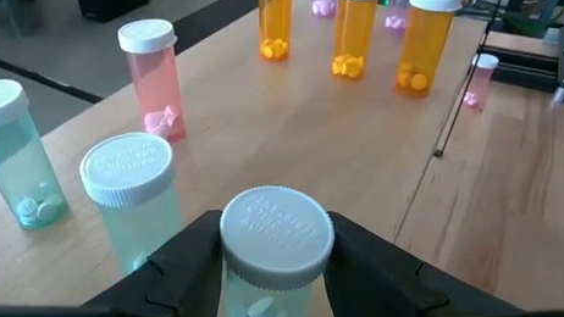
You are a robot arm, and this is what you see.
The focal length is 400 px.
(1) Check if point x=488, y=246 is closer to camera than the green bottle at pixel x=270, y=274. Write 1 for yes and 0 for no.
Solution: 0
(2) At what distance from the camera does point x=520, y=300 appear? Tell me briefly.
Solution: 31.7 cm, roughly.
(3) farther from camera: point x=123, y=179 or point x=43, y=32? Answer in a sentence.
Solution: It's point x=43, y=32.
(4) Find the depth of point x=405, y=67. Tell me briefly.
Solution: Depth: 25.4 cm.
